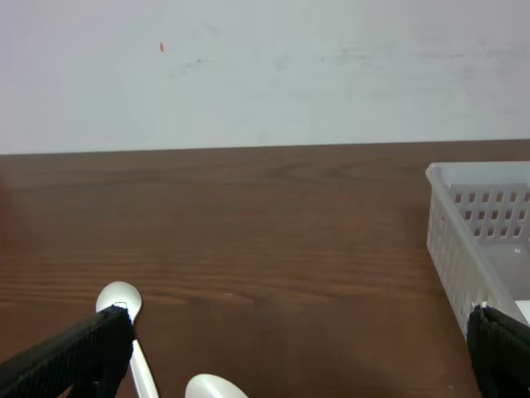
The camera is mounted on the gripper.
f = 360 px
Query: Figure out whether the spoon @ column 120, row 293 lies left or right of the hand.
Result: left
Query: How far does the hand have to reach forward to get level with the spoon @ column 120, row 293 in cm?
Result: roughly 18.8 centimetres
